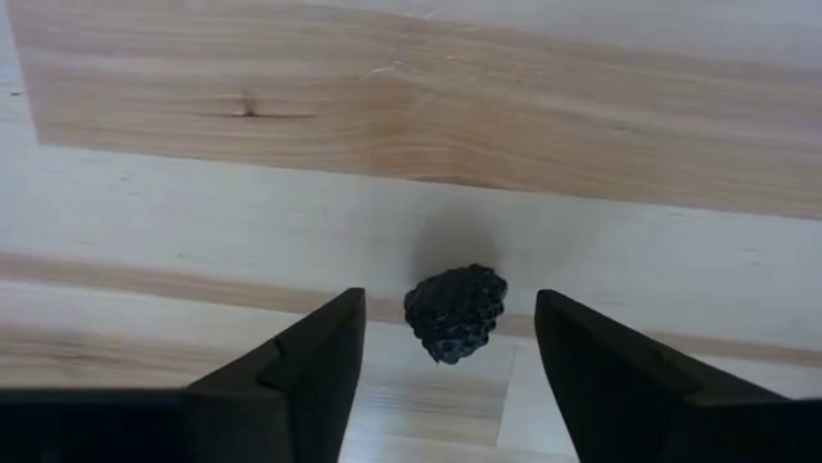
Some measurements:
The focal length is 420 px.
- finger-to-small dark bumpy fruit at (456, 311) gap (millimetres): 7
